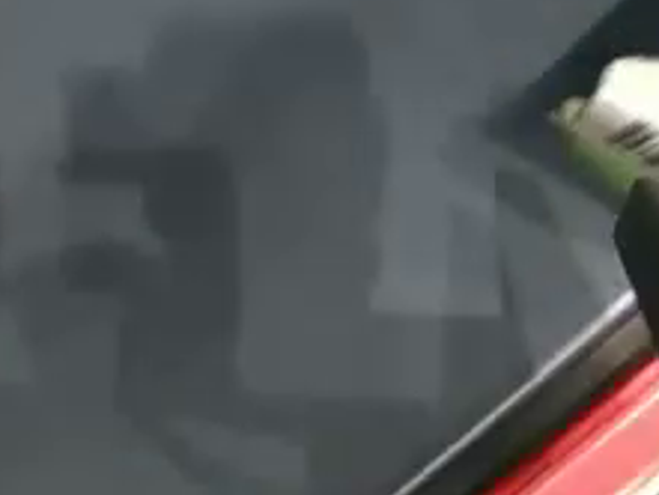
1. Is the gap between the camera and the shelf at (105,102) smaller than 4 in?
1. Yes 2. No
2.
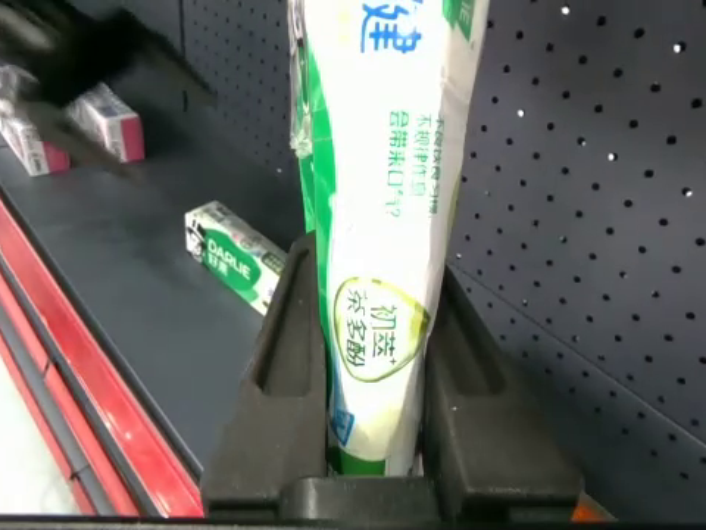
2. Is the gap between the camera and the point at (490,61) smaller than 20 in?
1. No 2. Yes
2.
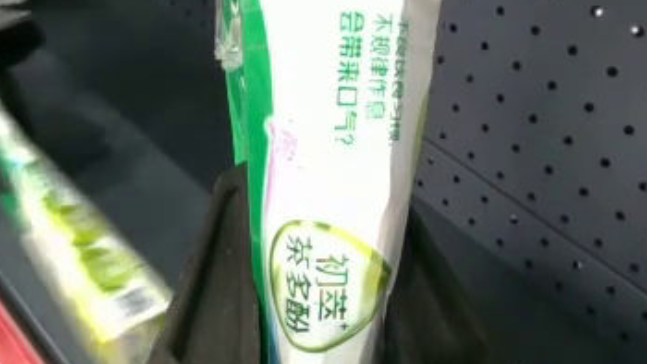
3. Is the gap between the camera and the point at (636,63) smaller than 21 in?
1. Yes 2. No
1.
